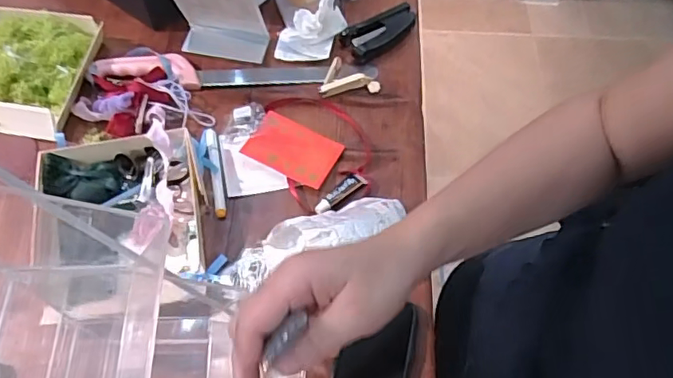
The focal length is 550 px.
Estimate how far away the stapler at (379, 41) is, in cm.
79.6
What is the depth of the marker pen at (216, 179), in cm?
68.9
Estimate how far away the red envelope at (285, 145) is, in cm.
71.8
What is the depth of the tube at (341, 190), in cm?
68.0
